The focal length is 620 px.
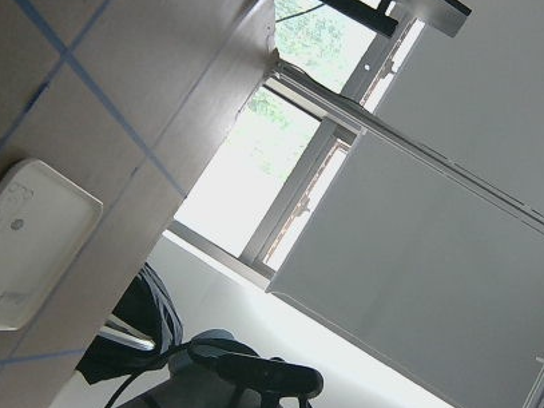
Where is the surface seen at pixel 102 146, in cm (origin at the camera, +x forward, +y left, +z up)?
(88.7, 23.7, 8.1)

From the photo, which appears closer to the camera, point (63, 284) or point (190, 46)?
point (190, 46)

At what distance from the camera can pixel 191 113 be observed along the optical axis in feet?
3.76

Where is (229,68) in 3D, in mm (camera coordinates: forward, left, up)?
(1195, 82, 259)

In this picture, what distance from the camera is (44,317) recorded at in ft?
3.52

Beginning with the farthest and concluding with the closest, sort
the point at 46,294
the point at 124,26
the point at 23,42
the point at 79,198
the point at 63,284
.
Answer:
the point at 63,284
the point at 46,294
the point at 79,198
the point at 124,26
the point at 23,42

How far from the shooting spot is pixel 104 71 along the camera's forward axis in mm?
773

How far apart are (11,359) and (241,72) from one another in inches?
26.51

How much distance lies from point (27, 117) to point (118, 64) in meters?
0.15

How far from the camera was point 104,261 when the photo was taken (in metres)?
1.19

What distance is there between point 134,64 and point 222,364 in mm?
465

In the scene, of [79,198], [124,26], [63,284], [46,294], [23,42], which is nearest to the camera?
[23,42]

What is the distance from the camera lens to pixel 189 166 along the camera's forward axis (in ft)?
4.34

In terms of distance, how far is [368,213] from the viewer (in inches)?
94.42

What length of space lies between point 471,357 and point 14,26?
6.964 feet

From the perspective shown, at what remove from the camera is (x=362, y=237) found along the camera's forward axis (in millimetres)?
2389

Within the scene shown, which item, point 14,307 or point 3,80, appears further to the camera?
point 14,307

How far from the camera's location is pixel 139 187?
1.13m

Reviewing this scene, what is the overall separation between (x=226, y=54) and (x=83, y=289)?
1.654 feet

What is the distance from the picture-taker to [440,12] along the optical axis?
3.560 ft

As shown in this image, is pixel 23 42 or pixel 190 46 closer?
pixel 23 42

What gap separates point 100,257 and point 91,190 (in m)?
0.25

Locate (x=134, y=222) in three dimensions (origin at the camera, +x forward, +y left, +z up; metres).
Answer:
(1.213, 0.263, -0.036)
